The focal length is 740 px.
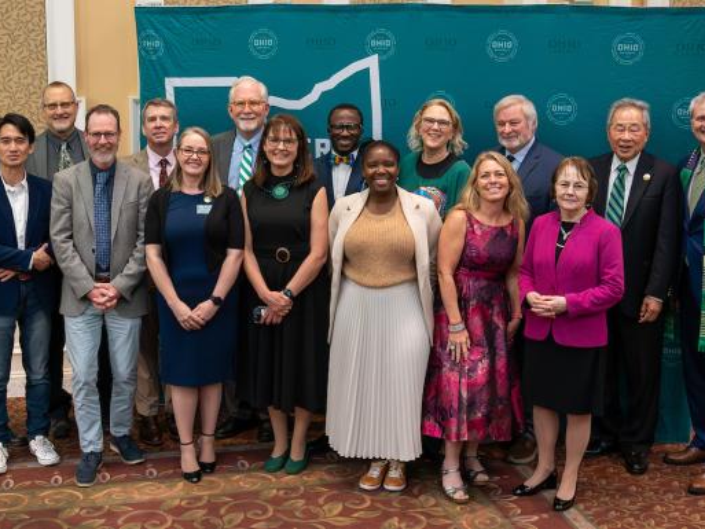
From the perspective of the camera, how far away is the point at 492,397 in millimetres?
3198

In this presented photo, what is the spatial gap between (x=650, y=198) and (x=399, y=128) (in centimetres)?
142

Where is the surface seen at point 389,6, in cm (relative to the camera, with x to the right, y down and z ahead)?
(20, -141, 405)

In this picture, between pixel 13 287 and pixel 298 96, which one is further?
pixel 298 96

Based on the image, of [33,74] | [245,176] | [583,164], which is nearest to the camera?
[583,164]

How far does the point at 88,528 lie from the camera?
286 centimetres

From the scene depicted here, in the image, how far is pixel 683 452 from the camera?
3.62m

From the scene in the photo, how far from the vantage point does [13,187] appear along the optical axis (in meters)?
3.32

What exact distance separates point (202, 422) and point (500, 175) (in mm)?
1724

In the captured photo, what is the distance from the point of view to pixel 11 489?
322 cm

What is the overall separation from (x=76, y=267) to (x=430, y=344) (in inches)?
61.6

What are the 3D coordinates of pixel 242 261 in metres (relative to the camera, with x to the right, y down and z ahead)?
(-0.48, -0.01, 3.26)

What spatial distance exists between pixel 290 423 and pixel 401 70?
2.04 metres

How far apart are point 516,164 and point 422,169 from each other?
1.55 feet

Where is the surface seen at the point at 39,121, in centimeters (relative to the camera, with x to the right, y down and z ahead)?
(-193, -88, 456)

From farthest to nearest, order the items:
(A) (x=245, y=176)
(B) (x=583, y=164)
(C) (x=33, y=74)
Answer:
(C) (x=33, y=74), (A) (x=245, y=176), (B) (x=583, y=164)

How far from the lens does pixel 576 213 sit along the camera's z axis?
2991 mm

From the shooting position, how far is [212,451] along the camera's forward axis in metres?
3.42

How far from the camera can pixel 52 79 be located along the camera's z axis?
4.49 meters

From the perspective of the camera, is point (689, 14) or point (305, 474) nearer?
point (305, 474)

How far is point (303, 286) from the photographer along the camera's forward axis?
10.6 ft

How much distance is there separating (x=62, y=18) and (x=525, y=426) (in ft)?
11.6
